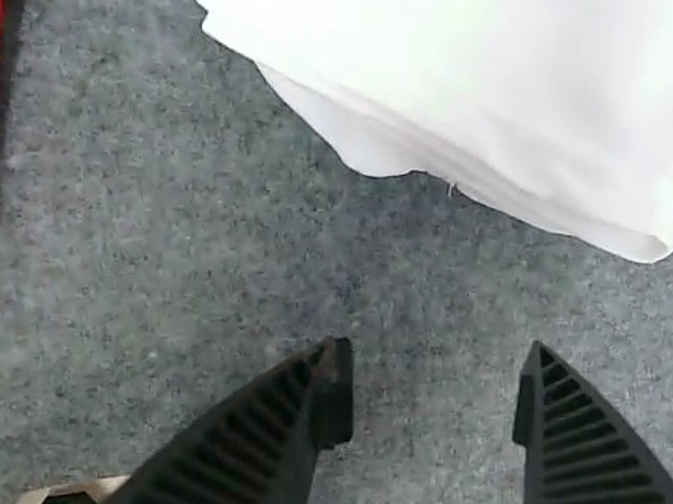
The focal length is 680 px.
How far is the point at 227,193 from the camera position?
24.1 cm

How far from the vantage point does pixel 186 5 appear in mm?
232

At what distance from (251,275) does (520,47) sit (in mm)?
121

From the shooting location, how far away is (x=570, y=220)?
0.587ft

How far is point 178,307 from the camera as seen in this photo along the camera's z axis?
0.801 feet

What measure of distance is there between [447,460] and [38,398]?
0.15 m

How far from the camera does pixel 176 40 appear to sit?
0.766ft

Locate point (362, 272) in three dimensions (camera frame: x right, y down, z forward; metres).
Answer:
(0.009, 0.007, 0.248)

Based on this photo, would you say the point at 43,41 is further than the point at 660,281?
No

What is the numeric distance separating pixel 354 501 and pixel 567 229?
0.449 ft

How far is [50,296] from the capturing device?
0.24 m

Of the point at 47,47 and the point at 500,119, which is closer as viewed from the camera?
the point at 500,119

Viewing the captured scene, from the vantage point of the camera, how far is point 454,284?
0.25 meters

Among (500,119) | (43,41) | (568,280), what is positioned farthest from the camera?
(568,280)

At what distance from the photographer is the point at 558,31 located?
176 mm

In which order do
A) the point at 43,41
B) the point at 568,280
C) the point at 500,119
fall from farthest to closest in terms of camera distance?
1. the point at 568,280
2. the point at 43,41
3. the point at 500,119

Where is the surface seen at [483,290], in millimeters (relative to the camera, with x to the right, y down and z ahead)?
(55, 15, 252)

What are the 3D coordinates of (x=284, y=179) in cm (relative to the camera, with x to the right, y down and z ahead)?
(-1.8, -2.5, 24.1)

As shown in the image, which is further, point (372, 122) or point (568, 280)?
point (568, 280)

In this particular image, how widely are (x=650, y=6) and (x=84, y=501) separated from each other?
24.1 centimetres

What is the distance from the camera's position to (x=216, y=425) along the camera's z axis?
0.343 ft

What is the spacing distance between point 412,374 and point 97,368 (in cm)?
11.0

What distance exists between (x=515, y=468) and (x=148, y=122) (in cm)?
18.5
